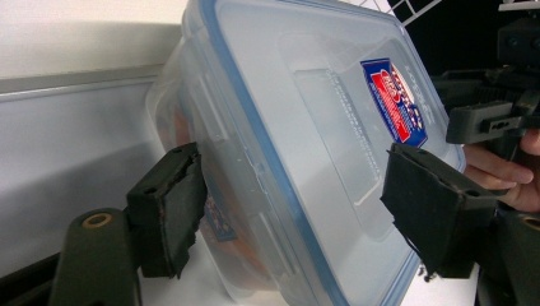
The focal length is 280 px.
how far past the spot at column 489, row 212 is the spot at column 33, row 161, depth-wise -> 3.5 centimeters
Say the depth of the spot at column 229, row 123. -> 7.9 centimeters
Estimate how far from the lens the spot at column 119, row 88 is. -> 12.6 centimeters
I'd like the distance from the camera to the container @ column 306, row 128. -> 9.3 centimeters
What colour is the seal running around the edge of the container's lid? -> Blue
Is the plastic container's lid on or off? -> On
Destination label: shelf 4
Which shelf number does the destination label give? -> Shelf 4
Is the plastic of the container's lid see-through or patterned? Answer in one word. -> See-through
